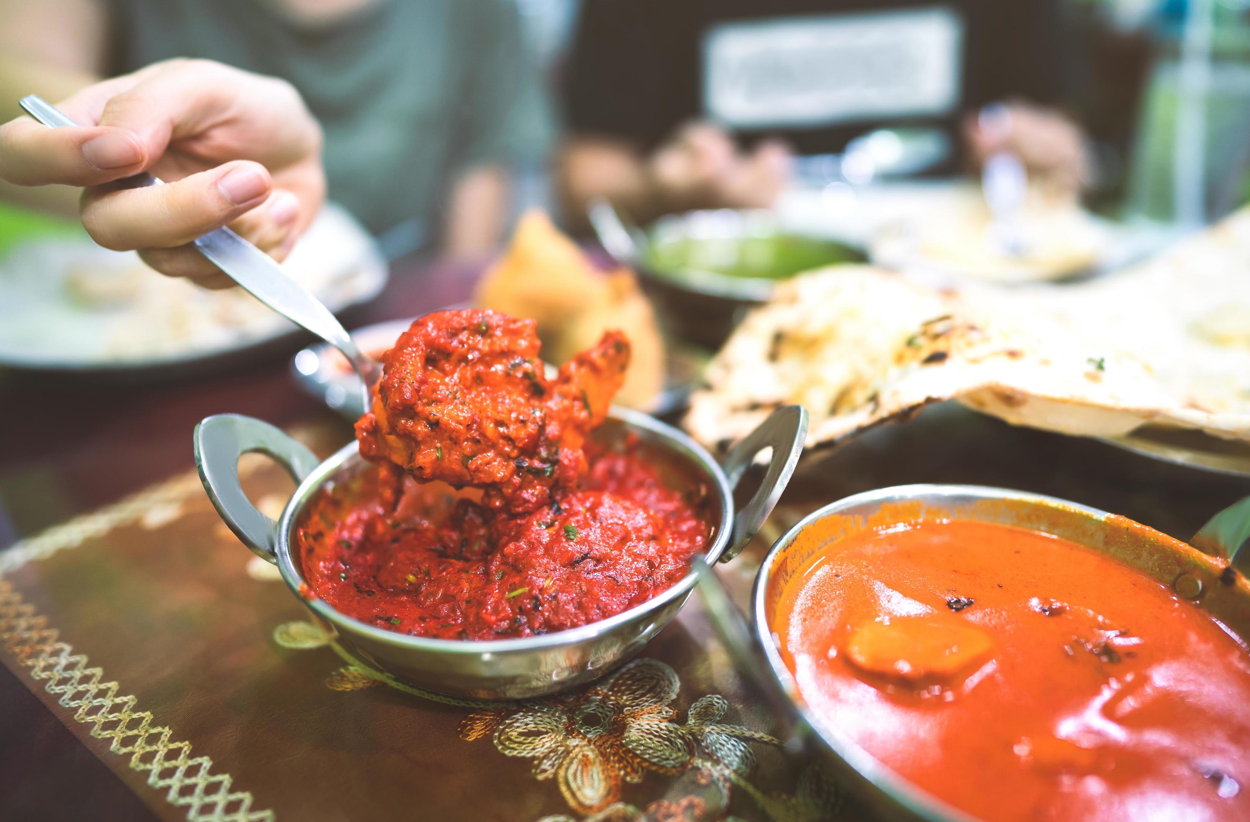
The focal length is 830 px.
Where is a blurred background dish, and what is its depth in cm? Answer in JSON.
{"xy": [724, 266], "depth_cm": 50.7}
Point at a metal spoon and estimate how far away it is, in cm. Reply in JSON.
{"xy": [252, 271], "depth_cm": 24.5}
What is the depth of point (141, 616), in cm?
26.6
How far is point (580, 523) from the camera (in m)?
0.229
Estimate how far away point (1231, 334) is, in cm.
32.1
